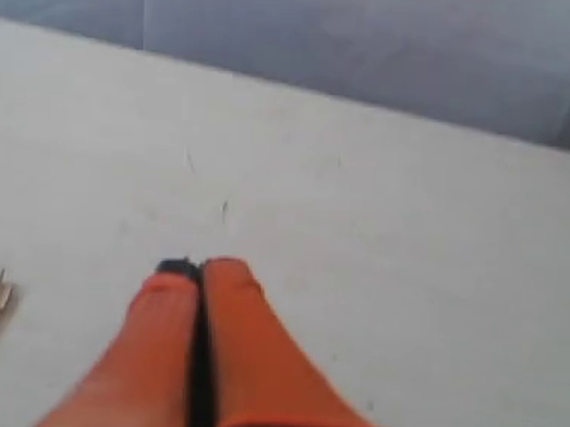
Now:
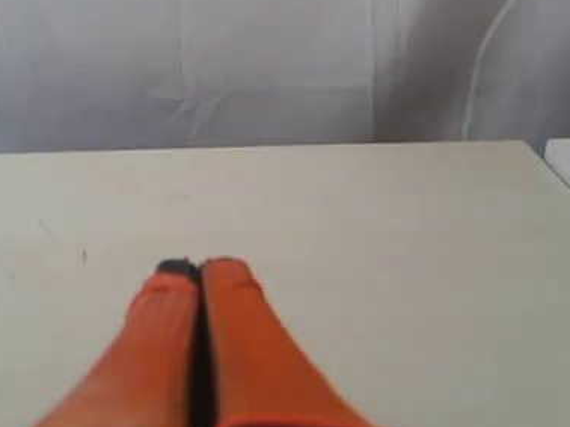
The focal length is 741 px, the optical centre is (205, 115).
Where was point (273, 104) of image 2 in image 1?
[457, 69]
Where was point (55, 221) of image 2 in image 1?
[203, 156]
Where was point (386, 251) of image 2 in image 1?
[551, 298]
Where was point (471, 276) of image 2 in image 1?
out of view
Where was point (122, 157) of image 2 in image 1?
[283, 96]
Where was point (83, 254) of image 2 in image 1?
[226, 206]
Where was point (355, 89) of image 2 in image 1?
[557, 77]
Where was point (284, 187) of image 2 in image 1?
[450, 183]
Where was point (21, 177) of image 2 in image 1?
[178, 93]
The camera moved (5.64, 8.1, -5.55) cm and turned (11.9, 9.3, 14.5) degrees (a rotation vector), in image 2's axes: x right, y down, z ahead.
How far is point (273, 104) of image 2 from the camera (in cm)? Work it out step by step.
In image 1: (457, 69)
Lens distortion: small
Corrected for the turn = (457, 69) rotated by (-11.9, -9.3, -14.5) degrees = (330, 176)
Disparity in y = 176 - 104 = 72 px
Pixels from centre = 176 - 115 = 61 px
Depth = (focal length × move down - pixels from centre × move ahead) / disparity = (741 × 8.1 - 61 × (-5.55)) / 72 = (6002.1 - (-338.55)) / 72 = 6340.65 / 72 = 88.1 cm
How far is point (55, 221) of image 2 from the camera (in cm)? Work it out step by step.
In image 1: (203, 156)
Lens distortion: small
Corrected for the turn = (203, 156) rotated by (-11.9, -9.3, -14.5) degrees = (111, 329)
Disparity in y = 329 - 221 = 108 px
Pixels from centre = 329 - 115 = 214 px
Depth = (focal length × move down - pixels from centre × move ahead) / disparity = (741 × 8.1 - 214 × (-5.55)) / 108 = (6002.1 - (-1187.7)) / 108 = 7189.8 / 108 = 66.6 cm
